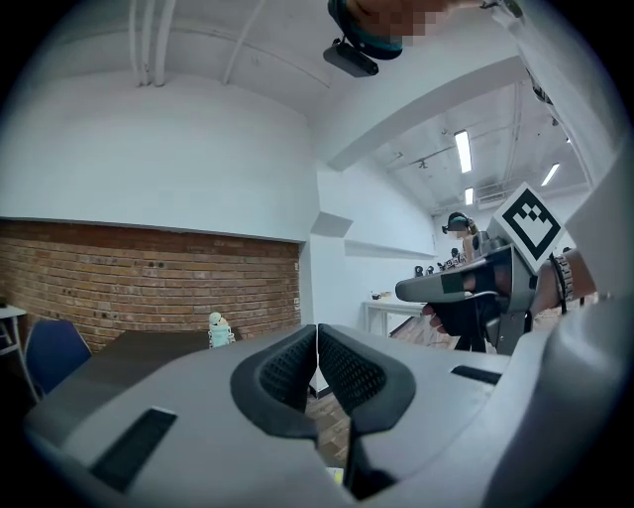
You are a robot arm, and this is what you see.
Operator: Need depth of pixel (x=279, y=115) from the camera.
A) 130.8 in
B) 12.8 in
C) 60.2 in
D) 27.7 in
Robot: C) 60.2 in
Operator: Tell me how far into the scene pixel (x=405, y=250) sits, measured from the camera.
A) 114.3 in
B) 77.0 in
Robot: A) 114.3 in
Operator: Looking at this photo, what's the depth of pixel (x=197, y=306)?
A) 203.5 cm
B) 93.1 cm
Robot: B) 93.1 cm
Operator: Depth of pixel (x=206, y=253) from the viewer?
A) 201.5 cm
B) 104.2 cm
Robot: B) 104.2 cm
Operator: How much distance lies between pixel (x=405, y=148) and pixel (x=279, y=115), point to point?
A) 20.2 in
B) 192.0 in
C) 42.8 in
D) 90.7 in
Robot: D) 90.7 in
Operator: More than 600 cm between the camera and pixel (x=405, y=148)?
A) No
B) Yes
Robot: A) No
